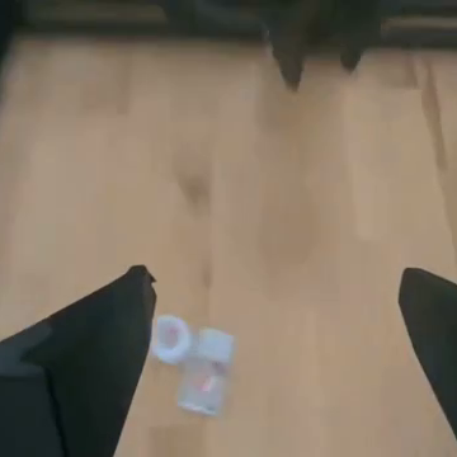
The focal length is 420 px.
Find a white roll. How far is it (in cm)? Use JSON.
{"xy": [172, 338], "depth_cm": 30.1}
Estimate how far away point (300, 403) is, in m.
0.34
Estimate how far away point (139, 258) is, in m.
0.38
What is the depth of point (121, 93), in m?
0.45
